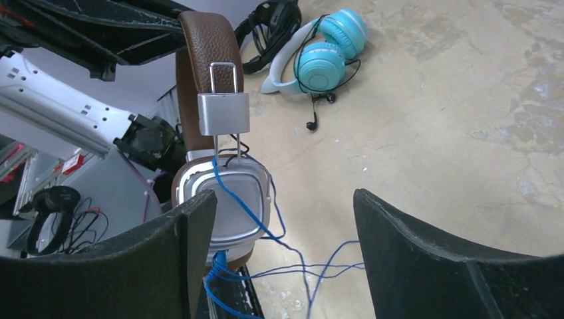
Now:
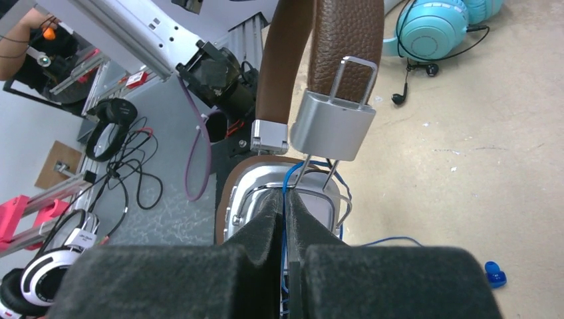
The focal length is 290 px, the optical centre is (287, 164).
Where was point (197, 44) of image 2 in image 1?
[129, 118]
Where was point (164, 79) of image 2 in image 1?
[103, 157]
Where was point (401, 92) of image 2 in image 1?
[312, 120]
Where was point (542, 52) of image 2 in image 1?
[400, 70]
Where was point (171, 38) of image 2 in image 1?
[104, 119]
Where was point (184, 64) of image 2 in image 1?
[120, 137]
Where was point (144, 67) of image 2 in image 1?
[79, 150]
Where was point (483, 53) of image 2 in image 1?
[363, 78]
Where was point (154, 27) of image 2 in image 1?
[86, 112]
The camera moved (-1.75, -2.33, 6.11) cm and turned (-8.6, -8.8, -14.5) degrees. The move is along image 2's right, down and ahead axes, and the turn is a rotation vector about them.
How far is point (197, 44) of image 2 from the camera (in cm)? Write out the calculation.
Match in image 1: (129, 118)
Lens distortion: small
Without the rotation = (129, 118) rotated by (8.6, 8.8, 14.5) degrees = (198, 44)
Disparity in x = 198 − 197 = 1 px, too small to triangulate
Depth ≈ 42.6 cm
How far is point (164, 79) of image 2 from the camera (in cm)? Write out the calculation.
Match in image 1: (103, 157)
Lens distortion: small
Without the rotation = (103, 157) rotated by (8.6, 8.8, 14.5) degrees = (169, 77)
Disparity in x = 169 − 164 = 5 px, too small to triangulate
Depth ≈ 78.3 cm
